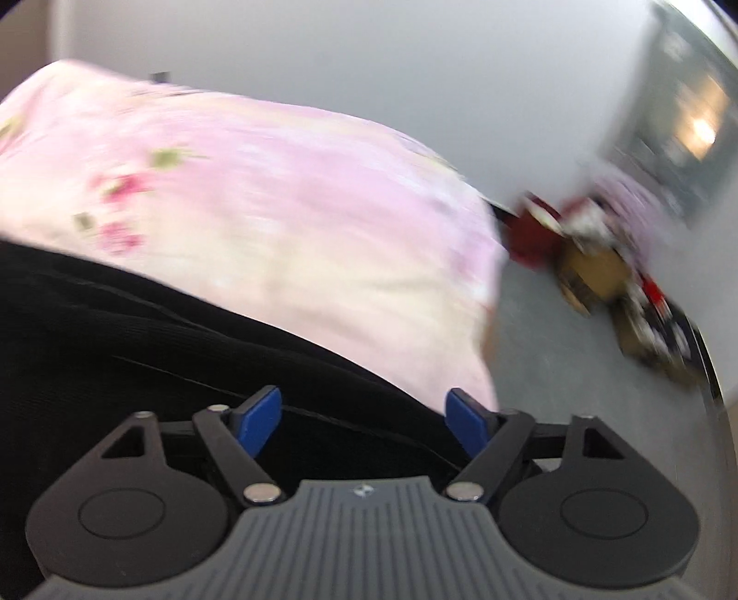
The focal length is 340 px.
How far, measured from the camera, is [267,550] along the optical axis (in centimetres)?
4.2

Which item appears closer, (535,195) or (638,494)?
(638,494)

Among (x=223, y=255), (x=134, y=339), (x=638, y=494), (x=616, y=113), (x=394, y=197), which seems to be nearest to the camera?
(x=638, y=494)

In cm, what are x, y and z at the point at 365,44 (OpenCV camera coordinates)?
(-1.3, -113.2, 110.5)

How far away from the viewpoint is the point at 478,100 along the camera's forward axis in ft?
4.054

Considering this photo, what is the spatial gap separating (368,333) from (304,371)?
7.9cm

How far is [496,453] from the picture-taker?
71mm

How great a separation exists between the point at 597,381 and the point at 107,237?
176.3 cm

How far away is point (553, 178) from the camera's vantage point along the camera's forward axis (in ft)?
4.702

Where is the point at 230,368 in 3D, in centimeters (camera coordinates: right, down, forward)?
(-9.2, 3.4, 21.5)

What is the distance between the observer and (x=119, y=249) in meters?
0.269

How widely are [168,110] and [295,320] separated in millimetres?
494

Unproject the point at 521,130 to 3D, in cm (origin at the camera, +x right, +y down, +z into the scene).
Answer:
(70.0, -84.7, 129.7)

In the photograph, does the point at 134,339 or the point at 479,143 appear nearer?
the point at 134,339

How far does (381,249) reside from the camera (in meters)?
0.329

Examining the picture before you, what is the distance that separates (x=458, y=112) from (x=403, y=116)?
249 mm

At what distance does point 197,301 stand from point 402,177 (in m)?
0.312

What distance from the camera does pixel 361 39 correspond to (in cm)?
108.9

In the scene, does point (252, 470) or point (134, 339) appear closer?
point (252, 470)

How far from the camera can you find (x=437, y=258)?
34.4 centimetres

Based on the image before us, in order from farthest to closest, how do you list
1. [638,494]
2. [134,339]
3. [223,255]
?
[223,255] → [134,339] → [638,494]

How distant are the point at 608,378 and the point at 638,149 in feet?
3.836

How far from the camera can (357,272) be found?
12.09 inches
